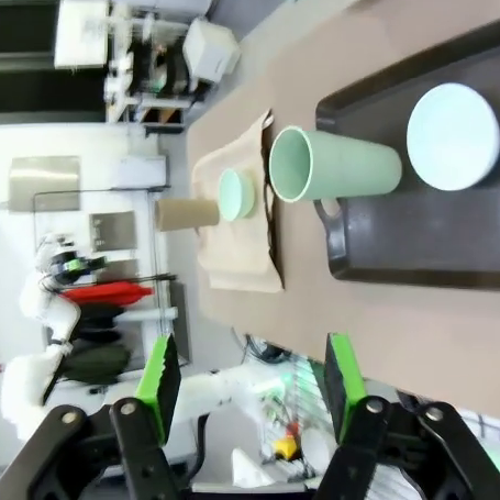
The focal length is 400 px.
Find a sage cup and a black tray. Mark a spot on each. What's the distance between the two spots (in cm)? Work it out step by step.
Sage cup: at (346, 169), depth ~ 43.7 cm
Black tray: at (482, 237), depth ~ 39.6 cm
Gap in the image plane ~ 17.1 cm
Depth gap = 43.7 - 39.6 = 4.1 cm
Distance = sqrt(gap in the image plane**2 + depth gap**2) = sqrt(17.1**2 + 4.1**2) = 17.6 cm
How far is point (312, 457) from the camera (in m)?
0.890
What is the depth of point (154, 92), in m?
3.132
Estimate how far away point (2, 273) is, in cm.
392.8
